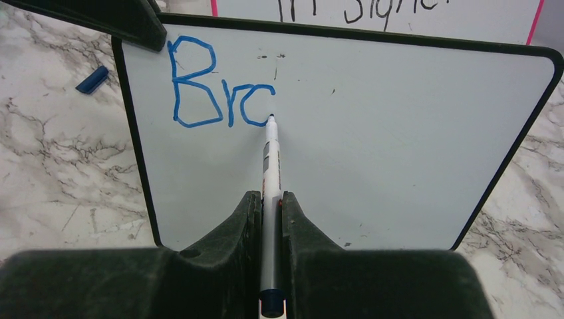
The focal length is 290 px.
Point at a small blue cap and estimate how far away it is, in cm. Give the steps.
Location: (96, 78)
Opposite edges: (82, 91), (106, 67)
Span in the image = √((106 − 82)² + (91 − 67)²) = 34 px
True span ≈ 4.1 cm
Distance from the camera = focal length × true span ÷ span in the image = 290 × 4.1 ÷ 34 = 35.0 cm
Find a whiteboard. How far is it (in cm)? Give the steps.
Location: (406, 111)
Opposite edges: (131, 129), (510, 158)
Span in the image = √((510 − 131)² + (158 − 129)²) = 380 px
True span ≈ 29.3 cm
Distance from the camera = focal length × true span ÷ span in the image = 290 × 29.3 ÷ 380 = 22.4 cm
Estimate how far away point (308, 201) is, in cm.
25.0
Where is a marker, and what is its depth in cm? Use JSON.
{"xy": [271, 152], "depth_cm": 16.7}
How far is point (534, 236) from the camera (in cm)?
35.8
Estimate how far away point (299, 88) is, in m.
0.19
